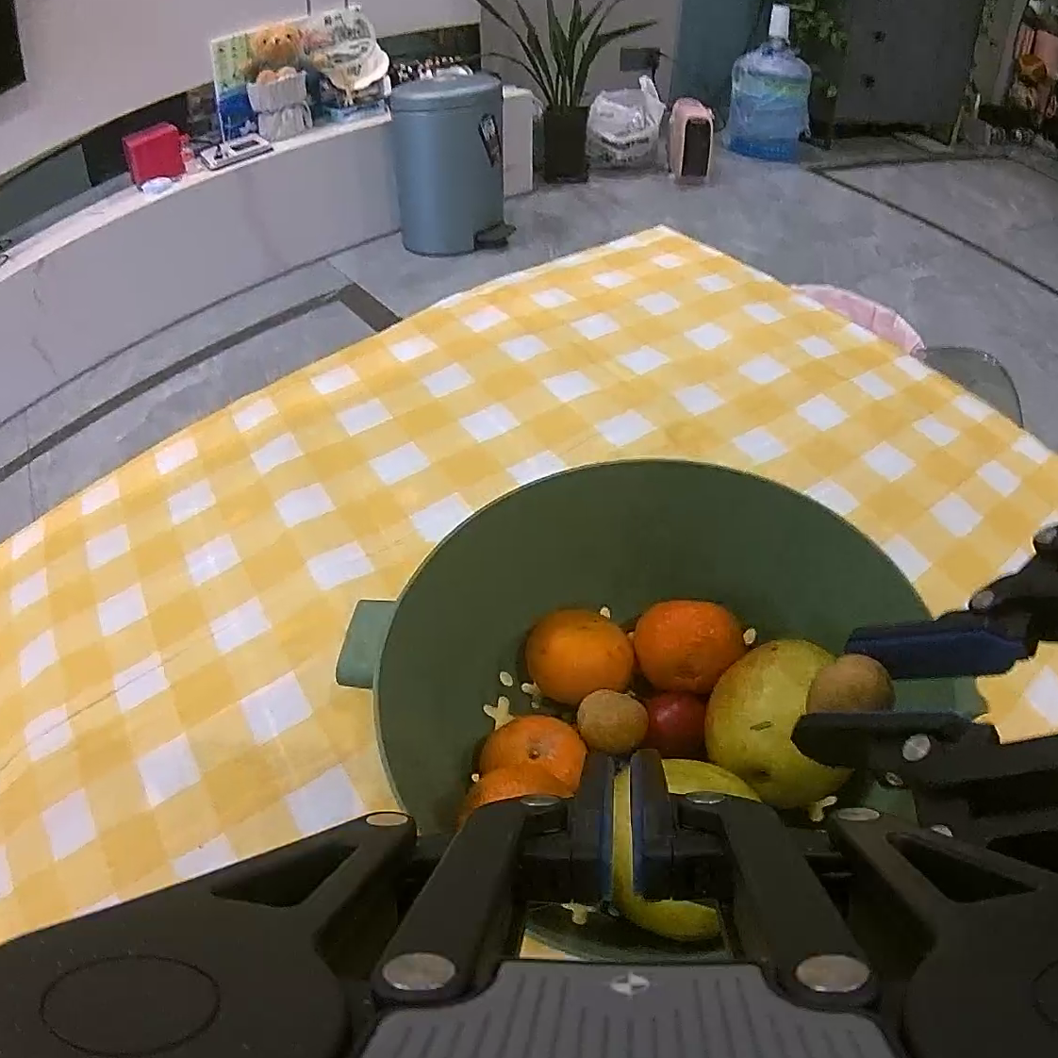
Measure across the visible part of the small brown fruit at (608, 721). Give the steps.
Real size ≈ 2.8 cm
Edge pixels: (576, 715), (647, 730)
Size in the image = √((647 - 576)² + (730 - 715)²) = 73 px
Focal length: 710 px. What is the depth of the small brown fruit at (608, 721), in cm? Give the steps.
Distance from the camera = focal length · real size / size in the image = 710 · 2.8 / 73 = 27.2 cm
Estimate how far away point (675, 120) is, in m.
1.677
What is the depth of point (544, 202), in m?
1.654
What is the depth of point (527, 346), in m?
0.474
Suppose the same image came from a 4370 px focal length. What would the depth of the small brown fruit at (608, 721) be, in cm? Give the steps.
Distance from the camera = focal length · real size / size in the image = 4370 · 2.8 / 73 = 167.6 cm
